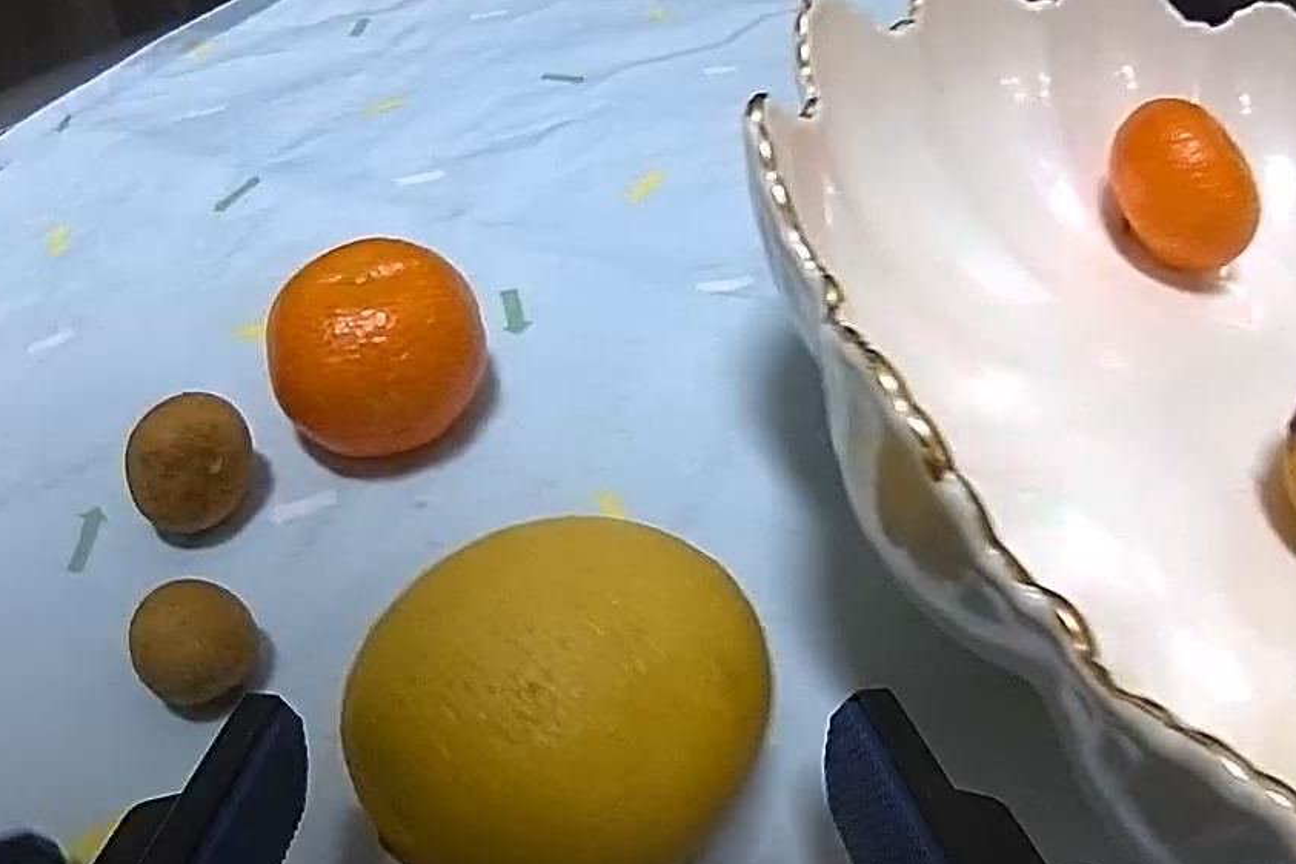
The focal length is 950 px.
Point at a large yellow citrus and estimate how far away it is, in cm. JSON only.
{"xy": [554, 715], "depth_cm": 10.3}
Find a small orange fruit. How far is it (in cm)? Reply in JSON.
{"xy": [1179, 183], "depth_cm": 19.4}
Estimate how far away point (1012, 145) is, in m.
0.22
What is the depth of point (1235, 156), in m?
0.19
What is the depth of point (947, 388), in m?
0.18
